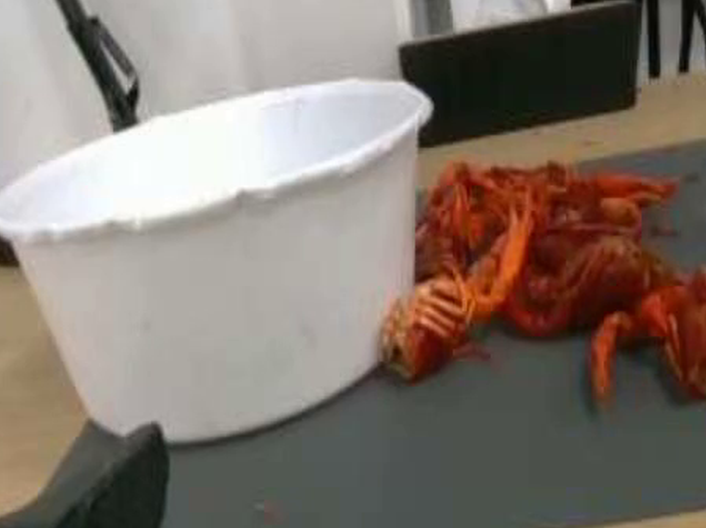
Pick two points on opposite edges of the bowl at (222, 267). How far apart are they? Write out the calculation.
Actual span ≈ 17.9 cm
Endpoints: (47, 326), (414, 204)
Apparent span = √((414 - 47)² + (326 - 204)²) = 387 px
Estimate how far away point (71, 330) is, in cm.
35.1
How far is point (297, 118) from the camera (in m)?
0.499
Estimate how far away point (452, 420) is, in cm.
34.0
